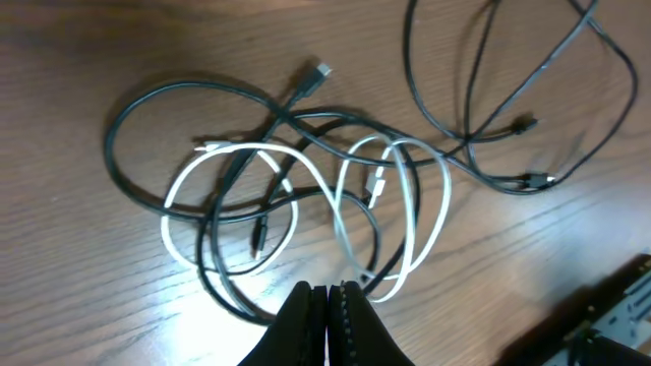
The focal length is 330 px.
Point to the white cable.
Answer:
(165, 218)

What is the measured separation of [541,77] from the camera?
1.121 feet

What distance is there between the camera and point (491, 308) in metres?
0.340

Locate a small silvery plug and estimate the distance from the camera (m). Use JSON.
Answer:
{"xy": [320, 71], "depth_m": 0.227}

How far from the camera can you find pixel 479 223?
0.323 metres

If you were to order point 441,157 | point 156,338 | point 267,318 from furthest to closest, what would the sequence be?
point 441,157 → point 267,318 → point 156,338

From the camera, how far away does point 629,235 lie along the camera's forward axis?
43.4cm

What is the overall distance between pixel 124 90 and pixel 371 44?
0.584ft

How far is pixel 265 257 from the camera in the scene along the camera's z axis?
0.241m

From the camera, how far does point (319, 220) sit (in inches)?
10.06

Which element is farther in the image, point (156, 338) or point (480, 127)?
point (480, 127)

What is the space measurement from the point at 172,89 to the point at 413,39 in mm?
193

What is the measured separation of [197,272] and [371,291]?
14.1 centimetres

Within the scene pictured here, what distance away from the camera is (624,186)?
0.419 meters

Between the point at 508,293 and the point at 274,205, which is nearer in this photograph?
the point at 274,205

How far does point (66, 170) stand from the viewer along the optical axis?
189 millimetres

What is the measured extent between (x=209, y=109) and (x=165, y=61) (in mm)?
38

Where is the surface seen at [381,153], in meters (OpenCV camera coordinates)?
(0.044, -0.025, 0.272)

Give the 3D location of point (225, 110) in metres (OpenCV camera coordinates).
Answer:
(-0.069, -0.049, 0.221)
